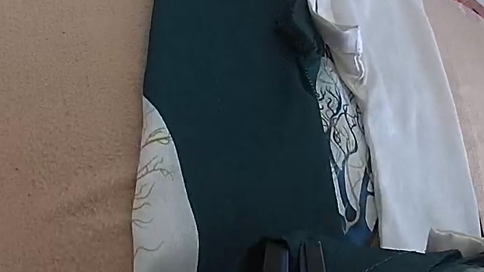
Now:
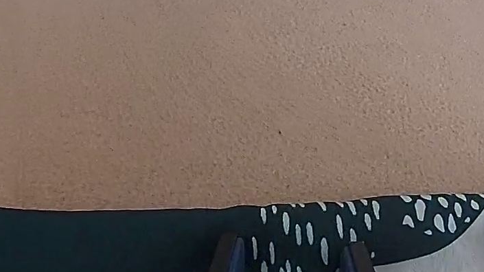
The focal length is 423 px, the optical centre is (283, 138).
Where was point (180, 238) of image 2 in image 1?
[254, 15]
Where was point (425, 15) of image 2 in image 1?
out of view
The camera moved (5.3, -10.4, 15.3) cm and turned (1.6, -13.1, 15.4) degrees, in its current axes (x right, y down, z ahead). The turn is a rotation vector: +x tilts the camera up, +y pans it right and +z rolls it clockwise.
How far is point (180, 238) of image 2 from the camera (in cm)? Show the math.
In image 1: (254, 15)
Lens distortion: too large to triangulate
Depth ≈ 12.1 cm
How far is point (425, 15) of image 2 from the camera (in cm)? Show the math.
In image 1: out of view, so can't triangulate
Depth ≈ 22.3 cm
